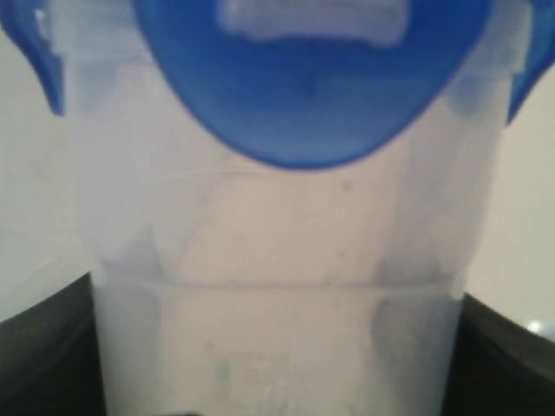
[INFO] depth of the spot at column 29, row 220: 18 in
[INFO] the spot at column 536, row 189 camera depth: 13 in
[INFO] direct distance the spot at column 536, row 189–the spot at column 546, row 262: 3 in
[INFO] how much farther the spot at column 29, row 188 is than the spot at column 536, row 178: 5 in
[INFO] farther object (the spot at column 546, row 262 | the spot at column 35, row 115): The spot at column 35, row 115
